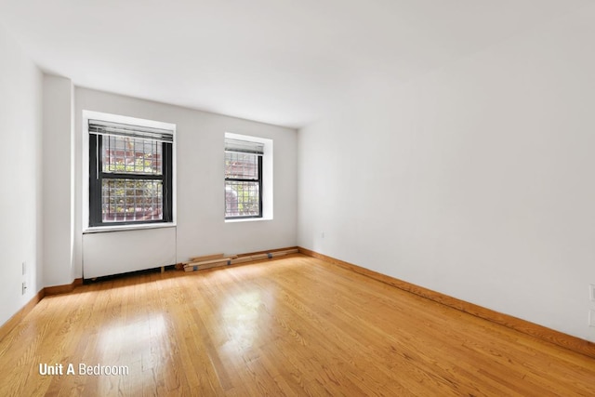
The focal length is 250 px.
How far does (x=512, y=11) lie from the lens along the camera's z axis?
1.83m

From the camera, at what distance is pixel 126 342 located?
6.11ft

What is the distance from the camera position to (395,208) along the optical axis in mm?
3102

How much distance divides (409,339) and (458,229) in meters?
1.23

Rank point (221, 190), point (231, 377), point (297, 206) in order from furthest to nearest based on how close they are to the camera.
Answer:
point (297, 206)
point (221, 190)
point (231, 377)

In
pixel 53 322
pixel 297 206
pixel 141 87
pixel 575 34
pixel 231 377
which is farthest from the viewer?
pixel 297 206

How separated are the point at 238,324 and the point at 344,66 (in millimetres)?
2690

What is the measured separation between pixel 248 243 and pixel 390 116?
2980 mm

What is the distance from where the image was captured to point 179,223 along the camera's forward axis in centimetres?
370

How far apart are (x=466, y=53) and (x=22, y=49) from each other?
410 cm

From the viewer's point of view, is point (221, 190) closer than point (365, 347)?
No

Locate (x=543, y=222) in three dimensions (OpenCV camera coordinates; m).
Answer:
(1.96, 0.19, 1.98)

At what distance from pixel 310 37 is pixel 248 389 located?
8.48ft

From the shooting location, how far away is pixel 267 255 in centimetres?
435

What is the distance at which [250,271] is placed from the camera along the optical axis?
362 centimetres

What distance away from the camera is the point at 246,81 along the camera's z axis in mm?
2873

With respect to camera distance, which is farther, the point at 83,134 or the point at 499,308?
the point at 83,134

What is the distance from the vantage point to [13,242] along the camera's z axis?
2.11m

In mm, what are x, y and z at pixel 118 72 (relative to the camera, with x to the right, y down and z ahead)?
(-1930, -1353, 2680)

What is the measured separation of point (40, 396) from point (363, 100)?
400 centimetres

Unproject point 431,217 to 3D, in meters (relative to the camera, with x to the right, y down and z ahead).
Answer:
(1.48, 0.20, 2.73)

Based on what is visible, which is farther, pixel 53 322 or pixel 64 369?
pixel 53 322

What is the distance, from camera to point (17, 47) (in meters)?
2.17
